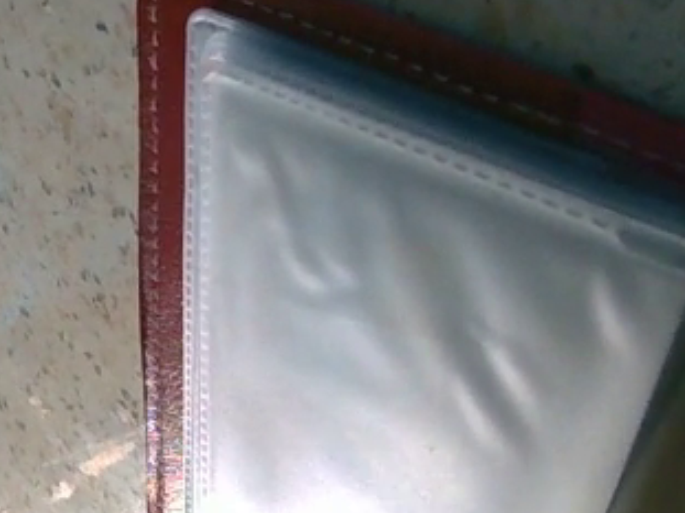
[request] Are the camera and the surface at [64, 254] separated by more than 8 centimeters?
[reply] yep
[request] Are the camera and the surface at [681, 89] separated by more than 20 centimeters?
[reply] nope
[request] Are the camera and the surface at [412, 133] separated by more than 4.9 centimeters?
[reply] yep
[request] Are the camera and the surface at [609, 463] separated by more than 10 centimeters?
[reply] nope
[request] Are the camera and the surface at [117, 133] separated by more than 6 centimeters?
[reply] yep
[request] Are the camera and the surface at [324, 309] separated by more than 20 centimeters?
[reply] nope
